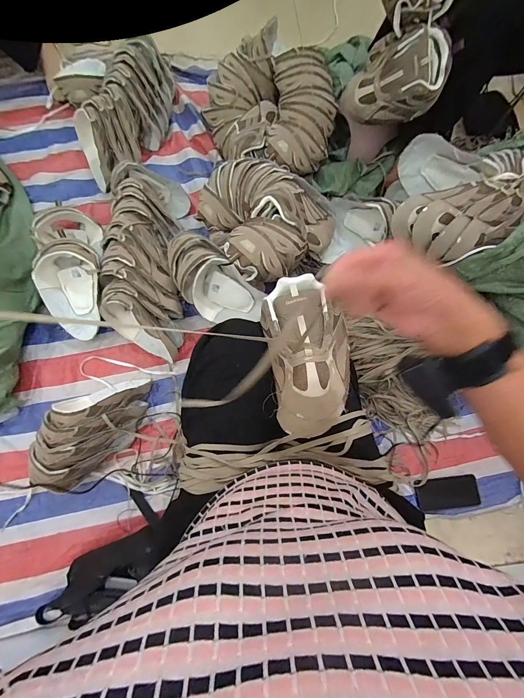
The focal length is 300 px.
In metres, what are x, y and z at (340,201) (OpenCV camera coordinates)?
(0.229, -0.432, 0.886)

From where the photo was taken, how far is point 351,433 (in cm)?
44.9

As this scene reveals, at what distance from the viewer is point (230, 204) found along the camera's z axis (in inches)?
31.94

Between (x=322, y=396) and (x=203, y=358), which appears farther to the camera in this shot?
(x=203, y=358)

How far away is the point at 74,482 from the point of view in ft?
2.405

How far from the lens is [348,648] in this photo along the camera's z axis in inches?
6.39

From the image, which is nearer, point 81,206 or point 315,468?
point 315,468

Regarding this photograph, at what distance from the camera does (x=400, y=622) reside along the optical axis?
0.174 meters

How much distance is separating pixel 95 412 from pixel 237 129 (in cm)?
85.2

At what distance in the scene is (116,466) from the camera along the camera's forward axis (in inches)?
31.18

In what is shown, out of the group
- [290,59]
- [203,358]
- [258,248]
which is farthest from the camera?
[290,59]

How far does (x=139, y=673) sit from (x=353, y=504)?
0.238 m

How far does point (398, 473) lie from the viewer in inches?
30.73

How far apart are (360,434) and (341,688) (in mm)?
330

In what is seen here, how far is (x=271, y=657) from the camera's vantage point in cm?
15.9

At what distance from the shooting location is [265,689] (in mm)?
146

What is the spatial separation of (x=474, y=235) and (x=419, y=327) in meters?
0.456

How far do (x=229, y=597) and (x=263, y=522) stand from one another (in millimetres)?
84

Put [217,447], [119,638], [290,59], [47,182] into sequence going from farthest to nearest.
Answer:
[47,182]
[290,59]
[217,447]
[119,638]

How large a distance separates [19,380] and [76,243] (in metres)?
0.401

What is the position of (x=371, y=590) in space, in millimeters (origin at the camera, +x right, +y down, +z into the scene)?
(69, 152, 191)

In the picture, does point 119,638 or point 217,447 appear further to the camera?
point 217,447

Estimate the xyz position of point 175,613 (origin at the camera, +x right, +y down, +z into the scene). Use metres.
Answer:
(-0.052, 0.160, 0.183)
